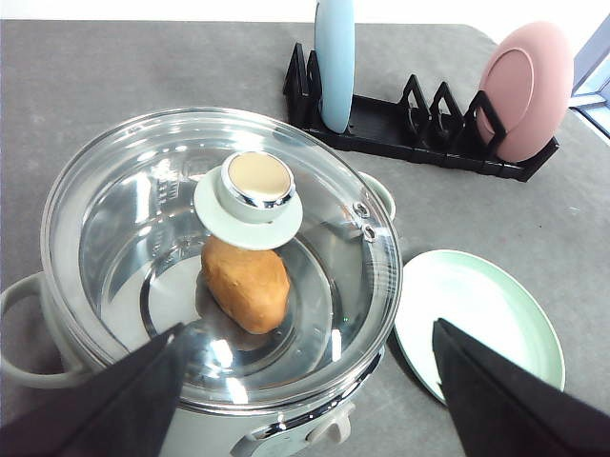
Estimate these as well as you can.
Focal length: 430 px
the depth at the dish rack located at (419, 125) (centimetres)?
65.3 centimetres or so.
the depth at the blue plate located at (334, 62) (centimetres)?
48.8 centimetres or so.
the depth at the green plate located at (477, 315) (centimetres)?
51.1 centimetres or so.
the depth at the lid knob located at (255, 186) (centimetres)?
25.6 centimetres or so.
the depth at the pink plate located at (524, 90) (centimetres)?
60.4 centimetres or so.
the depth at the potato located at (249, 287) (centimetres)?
32.6 centimetres or so.
